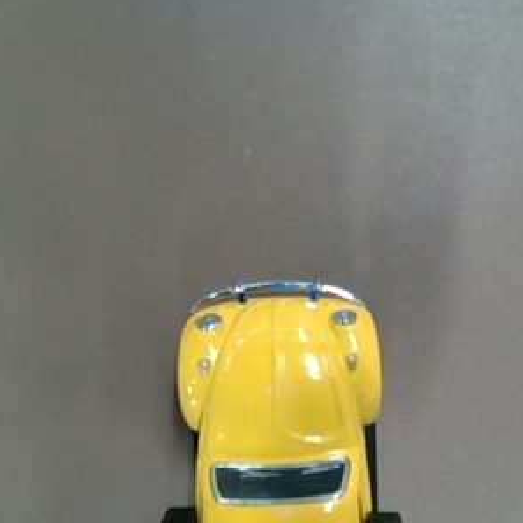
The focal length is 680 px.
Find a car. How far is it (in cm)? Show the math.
Location: (279, 356)
Endpoints: (196, 501), (374, 501)
Span in the image = 374 - 196 = 178 px
Actual span ≈ 3.9 cm
Distance = focal length × actual span / span in the image = 680 × 3.9 / 178 = 14.9 cm
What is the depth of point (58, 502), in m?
0.180
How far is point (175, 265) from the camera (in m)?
0.176
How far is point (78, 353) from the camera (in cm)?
17.7
